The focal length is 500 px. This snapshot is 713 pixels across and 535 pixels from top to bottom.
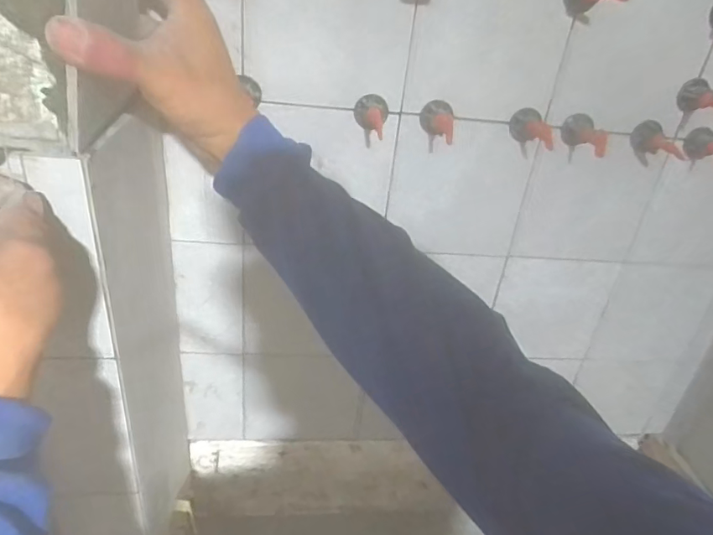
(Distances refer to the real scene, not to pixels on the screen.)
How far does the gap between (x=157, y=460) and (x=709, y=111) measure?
0.663 meters

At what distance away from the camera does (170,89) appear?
0.286 metres

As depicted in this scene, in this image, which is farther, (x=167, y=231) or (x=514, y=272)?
(x=514, y=272)

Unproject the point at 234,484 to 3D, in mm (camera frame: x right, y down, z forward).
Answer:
(-178, 317, 731)

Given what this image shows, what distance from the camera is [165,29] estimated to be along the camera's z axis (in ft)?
0.965

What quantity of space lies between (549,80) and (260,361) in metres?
0.451

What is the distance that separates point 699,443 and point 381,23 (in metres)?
0.709

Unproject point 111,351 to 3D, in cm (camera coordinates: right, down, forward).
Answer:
(-17.6, 6.0, 35.9)

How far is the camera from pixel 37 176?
0.956 feet

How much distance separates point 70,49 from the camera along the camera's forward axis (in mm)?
250

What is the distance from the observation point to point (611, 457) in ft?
0.872

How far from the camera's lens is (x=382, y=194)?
52.7cm

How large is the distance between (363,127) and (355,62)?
0.193 ft

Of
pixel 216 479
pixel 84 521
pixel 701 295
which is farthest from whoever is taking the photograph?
pixel 216 479

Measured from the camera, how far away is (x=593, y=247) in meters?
0.597

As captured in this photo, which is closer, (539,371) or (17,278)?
(17,278)

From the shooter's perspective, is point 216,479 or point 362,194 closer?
point 362,194

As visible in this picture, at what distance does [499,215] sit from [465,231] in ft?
0.134

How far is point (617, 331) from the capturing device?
2.292ft

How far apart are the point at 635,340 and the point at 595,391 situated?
0.398ft

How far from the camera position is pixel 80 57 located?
0.254m

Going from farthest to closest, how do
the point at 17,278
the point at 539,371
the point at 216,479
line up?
the point at 216,479 → the point at 539,371 → the point at 17,278

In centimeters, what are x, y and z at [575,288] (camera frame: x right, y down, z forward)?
(27.5, 2.7, 62.9)
